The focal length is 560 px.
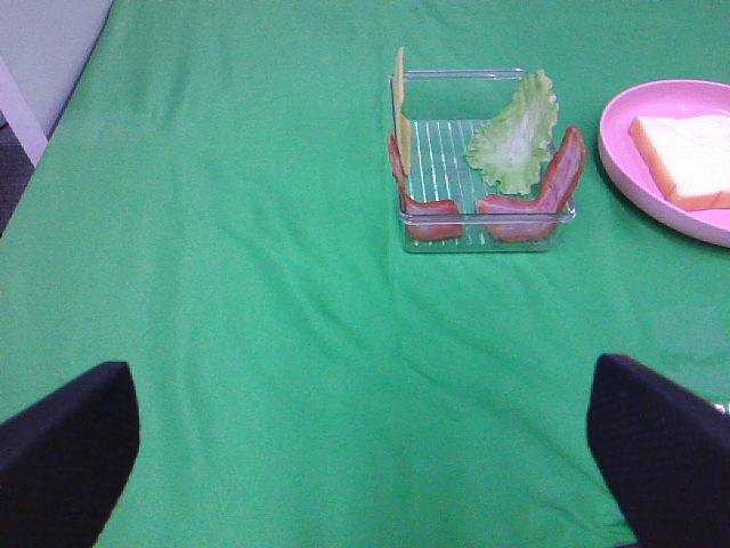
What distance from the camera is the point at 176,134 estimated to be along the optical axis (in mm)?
555

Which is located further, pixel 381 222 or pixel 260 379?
pixel 381 222

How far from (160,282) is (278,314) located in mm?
99

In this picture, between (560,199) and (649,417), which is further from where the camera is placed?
(560,199)

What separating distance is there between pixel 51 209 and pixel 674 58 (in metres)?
0.664

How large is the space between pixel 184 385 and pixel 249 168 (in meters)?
0.219

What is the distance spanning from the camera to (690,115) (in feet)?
1.834

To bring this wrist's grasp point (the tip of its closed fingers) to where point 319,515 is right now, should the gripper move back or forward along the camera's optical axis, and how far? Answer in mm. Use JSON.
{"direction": "forward", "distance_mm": 214}

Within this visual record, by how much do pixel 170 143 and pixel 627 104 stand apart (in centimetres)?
44.6

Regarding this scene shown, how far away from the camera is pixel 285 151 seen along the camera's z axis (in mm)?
540

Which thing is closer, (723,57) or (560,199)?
(560,199)

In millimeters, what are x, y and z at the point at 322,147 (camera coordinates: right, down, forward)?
(-39, -98, 544)

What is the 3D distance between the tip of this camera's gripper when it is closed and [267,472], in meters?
0.260

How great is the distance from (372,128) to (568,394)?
31.1 centimetres

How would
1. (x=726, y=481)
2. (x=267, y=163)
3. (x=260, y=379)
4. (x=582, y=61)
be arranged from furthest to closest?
(x=582, y=61) > (x=267, y=163) > (x=260, y=379) > (x=726, y=481)

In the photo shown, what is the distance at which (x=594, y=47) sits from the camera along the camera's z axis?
658 mm

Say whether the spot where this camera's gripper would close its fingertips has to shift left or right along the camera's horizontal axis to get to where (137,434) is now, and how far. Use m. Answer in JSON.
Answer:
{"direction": "left", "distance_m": 0.048}

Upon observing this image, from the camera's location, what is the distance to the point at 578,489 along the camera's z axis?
345 millimetres

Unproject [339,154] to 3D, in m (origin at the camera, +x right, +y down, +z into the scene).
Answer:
(-0.023, -0.090, 0.537)

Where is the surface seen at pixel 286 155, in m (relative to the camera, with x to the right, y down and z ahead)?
(-0.072, -0.089, 0.536)

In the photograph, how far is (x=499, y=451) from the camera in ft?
1.177

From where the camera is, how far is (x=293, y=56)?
25.30 inches

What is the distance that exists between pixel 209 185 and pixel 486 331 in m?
0.275

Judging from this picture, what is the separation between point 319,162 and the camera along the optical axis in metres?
0.530

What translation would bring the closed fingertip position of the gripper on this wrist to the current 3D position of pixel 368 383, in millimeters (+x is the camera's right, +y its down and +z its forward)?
(4, 60, 267)

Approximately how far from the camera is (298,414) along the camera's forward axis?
1.224 feet

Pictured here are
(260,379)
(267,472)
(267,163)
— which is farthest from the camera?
(267,163)
